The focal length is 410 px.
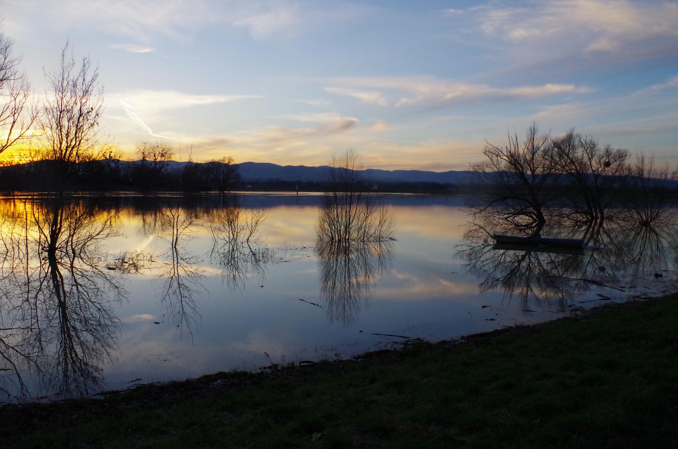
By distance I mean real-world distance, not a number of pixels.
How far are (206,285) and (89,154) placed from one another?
9730 millimetres

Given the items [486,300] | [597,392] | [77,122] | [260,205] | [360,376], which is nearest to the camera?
[597,392]

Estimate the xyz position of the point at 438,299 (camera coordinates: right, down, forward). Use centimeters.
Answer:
(288, 216, 1184)

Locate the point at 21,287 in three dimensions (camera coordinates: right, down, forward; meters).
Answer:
(-9.64, 1.91, 12.43)

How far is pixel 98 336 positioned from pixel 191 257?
9034 mm

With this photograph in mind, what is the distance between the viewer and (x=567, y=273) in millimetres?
15914

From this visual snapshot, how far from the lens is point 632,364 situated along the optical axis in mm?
5230

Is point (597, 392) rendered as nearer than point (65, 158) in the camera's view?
Yes

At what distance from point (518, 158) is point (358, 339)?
27.6m

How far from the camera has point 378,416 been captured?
182 inches

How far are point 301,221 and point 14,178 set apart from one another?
18784mm

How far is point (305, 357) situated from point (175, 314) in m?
4.44

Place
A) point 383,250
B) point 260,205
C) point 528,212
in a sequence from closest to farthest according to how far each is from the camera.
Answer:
point 383,250, point 528,212, point 260,205

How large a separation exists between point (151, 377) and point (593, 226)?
3736 cm

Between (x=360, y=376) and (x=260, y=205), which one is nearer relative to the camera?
(x=360, y=376)

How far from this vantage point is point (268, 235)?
81.4ft

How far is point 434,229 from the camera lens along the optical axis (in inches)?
1152

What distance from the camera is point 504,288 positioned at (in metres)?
13.4

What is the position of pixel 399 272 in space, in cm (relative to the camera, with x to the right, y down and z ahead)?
(226, 181, 1532)

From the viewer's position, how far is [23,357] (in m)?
7.43

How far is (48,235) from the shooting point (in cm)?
2038

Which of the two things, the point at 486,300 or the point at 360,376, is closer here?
the point at 360,376

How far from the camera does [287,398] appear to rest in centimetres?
544
